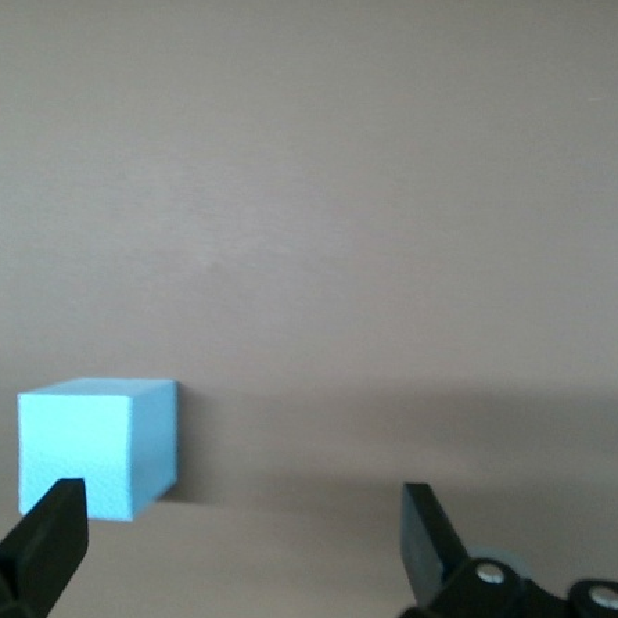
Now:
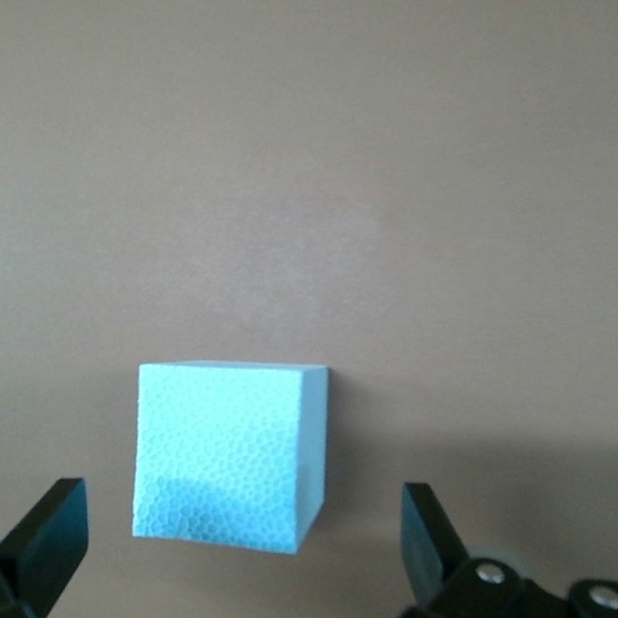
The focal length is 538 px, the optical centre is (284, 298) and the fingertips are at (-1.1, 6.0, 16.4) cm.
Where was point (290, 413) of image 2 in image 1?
[125, 427]
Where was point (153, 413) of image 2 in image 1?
[31, 429]
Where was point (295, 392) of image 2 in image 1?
[128, 412]
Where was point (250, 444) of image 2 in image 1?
[98, 448]
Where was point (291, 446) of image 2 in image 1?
[127, 449]
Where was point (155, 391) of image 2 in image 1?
[32, 413]
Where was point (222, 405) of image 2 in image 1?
[78, 421]
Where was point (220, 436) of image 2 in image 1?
[78, 444]
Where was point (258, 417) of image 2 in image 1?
[103, 430]
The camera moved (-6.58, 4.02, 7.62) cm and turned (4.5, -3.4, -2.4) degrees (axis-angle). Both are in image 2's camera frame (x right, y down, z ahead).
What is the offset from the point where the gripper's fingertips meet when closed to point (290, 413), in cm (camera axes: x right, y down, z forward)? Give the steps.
In image 1: (125, 427)
Lens distortion: small
Corrected for the turn = (125, 427) rotated by (-4.5, 3.4, 2.4) degrees = (150, 464)
Disparity in x = 150 − 290 = -140 px
Pixels from centre = 150 − 284 = -134 px
Depth = (focal length × move right − pixels from centre × move ahead) / disparity = (538 × (-6.58) − (-134) × 7.62) / (-140) = (-3540.04 − (-1021.08)) / (-140) = -2518.96 / (-140) = 18.0 cm
Right of the camera = (x − centre x) × depth / focal length = (290 − 284) × 18.0 / 538 = 0.2 cm
Down from the camera = (y − centre y) × depth / focal length = (413 − 298) × 18.0 / 538 = 3.8 cm
Offset = (right, down, depth) − fingertips = (0.2, 3.8, 18.0) − (-1.1, 6.0, 16.4) = (1.3, -2.2, 1.6) cm
Is that point where the fingertips would close? no
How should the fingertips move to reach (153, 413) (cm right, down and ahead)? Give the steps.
In image 1: (31, 429)
Lens distortion: small
Corrected for the turn = (31, 429) rotated by (-4.5, 3.4, 2.4) degrees = (58, 461)
Disparity in x = 58 − 153 = -95 px
Pixels from centre = 58 − 284 = -226 px
Depth = (focal length × move right − pixels from centre × move ahead) / disparity = (538 × (-6.58) − (-226) × 7.62) / (-95) = (-3540.04 − (-1722.12)) / (-95) = -1817.92 / (-95) = 19.1 cm
Right of the camera = (x − centre x) × depth / focal length = (153 − 284) × 19.1 / 538 = -4.7 cm
Down from the camera = (y − centre y) × depth / focal length = (413 − 298) × 19.1 / 538 = 4.1 cm
Offset = (right, down, depth) − fingertips = (-4.7, 4.1, 19.1) − (-1.1, 6.0, 16.4) = (-3.6, -1.9, 2.7) cm
Is that point where the fingertips would close? no
